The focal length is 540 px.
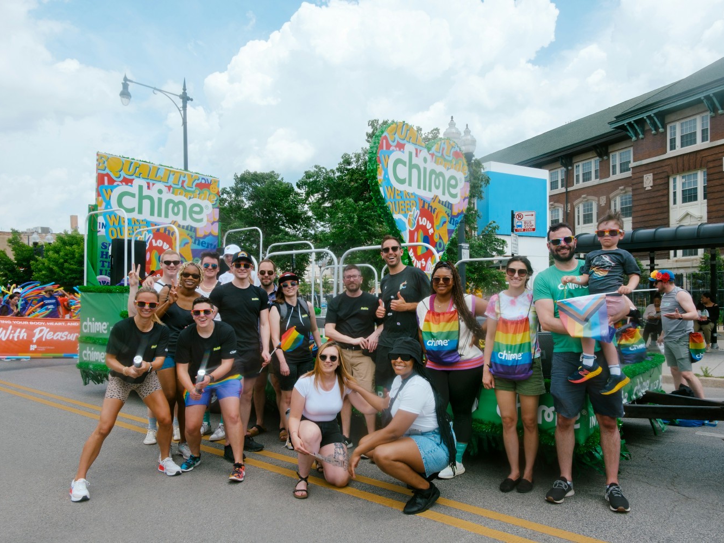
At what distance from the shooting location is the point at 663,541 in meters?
3.23

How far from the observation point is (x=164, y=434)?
478 cm

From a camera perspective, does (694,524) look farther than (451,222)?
No

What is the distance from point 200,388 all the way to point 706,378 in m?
8.47

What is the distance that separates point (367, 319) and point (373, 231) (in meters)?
15.1

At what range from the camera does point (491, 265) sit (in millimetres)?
22236

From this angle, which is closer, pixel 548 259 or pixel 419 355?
pixel 419 355

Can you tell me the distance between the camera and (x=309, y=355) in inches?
223

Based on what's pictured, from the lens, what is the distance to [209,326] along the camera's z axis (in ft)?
15.6

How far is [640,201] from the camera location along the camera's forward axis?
30647 millimetres

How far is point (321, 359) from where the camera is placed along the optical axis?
431 centimetres

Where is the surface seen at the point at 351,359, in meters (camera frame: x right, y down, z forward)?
(-0.10, 0.85, 5.26)

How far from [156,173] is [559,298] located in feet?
33.3

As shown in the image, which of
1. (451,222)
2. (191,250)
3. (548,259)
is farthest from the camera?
(548,259)

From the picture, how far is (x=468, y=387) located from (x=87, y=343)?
622 cm

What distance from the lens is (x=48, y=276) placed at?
1399 inches

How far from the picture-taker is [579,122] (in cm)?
3912

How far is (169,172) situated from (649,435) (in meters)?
10.6

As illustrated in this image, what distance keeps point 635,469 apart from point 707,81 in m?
29.0

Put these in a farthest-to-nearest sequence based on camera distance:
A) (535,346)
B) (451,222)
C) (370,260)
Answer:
1. (370,260)
2. (451,222)
3. (535,346)

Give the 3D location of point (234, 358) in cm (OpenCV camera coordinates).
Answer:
(-113, 77, 485)

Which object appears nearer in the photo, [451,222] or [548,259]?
[451,222]

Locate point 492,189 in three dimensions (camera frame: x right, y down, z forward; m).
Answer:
(7.06, -4.43, 29.08)
